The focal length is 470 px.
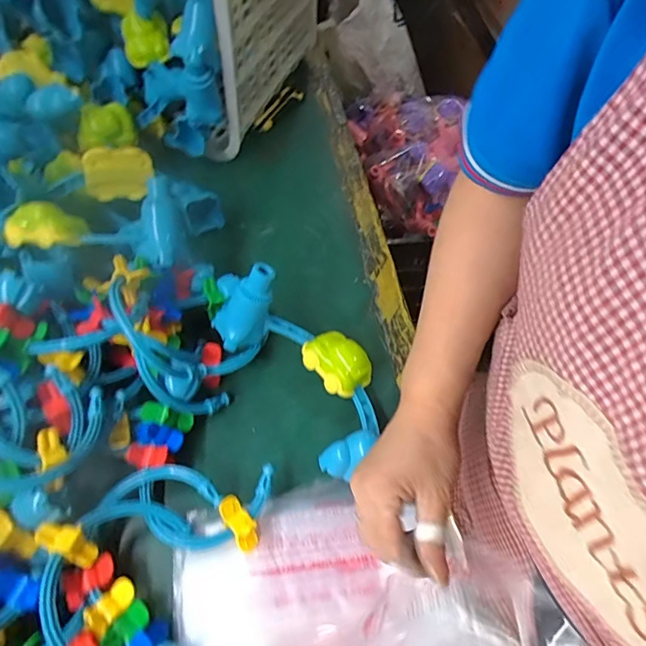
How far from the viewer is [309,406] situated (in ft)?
1.89

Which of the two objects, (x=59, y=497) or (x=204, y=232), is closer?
(x=59, y=497)

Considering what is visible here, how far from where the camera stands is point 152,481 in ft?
1.58

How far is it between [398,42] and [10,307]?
55.84 inches

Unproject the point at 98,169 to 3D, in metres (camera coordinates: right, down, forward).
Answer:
(-0.276, -0.189, 0.578)

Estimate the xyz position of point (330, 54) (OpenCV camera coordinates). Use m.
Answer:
(0.022, -0.735, 1.290)

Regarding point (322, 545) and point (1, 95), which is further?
point (1, 95)

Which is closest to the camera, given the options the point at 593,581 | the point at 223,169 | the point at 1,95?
the point at 593,581

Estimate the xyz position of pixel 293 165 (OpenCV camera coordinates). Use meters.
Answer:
(-0.051, -0.275, 0.822)

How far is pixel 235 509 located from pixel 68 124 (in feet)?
1.76

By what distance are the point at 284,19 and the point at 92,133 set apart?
41.6 centimetres

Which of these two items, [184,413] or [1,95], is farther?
[1,95]

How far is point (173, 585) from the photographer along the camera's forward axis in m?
0.46

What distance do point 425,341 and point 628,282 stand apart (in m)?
0.19

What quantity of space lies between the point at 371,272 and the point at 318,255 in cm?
8.9

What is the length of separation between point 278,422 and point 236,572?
0.16 m

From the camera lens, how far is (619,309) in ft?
0.56

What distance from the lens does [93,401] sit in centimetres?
47.4

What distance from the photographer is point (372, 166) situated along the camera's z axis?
47.54 inches

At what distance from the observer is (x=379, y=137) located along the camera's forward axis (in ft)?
4.38

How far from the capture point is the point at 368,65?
138.7 cm

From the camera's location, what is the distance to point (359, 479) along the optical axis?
0.32 metres

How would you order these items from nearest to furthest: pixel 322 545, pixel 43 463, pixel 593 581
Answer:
pixel 593 581, pixel 43 463, pixel 322 545
